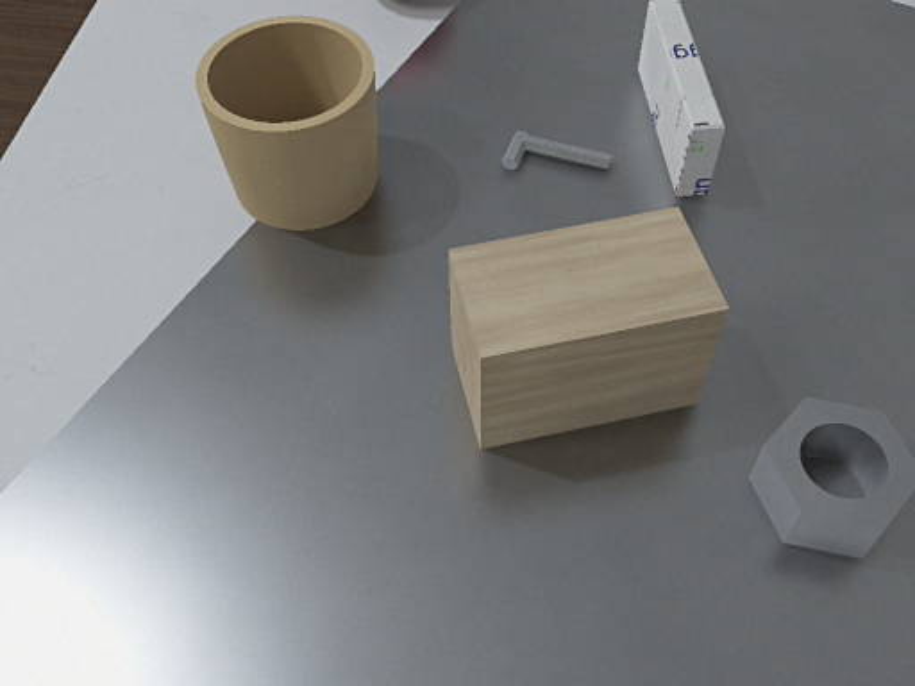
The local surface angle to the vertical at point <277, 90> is 4 degrees.
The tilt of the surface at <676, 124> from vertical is 0 degrees.
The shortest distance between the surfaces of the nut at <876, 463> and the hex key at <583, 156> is 0.103m.
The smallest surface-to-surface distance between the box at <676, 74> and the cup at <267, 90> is 0.090m.
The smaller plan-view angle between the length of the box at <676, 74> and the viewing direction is 4 degrees.
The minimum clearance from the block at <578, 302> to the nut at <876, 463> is 0.022m.
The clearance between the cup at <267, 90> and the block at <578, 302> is 0.057m.
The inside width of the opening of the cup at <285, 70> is 0.044m.
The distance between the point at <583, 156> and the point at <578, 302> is 0.096m.
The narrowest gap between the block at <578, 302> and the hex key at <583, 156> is 0.055m.
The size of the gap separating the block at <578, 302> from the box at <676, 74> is 0.045m.
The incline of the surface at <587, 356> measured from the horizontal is 90 degrees.
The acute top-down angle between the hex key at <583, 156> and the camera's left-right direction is 20 degrees.
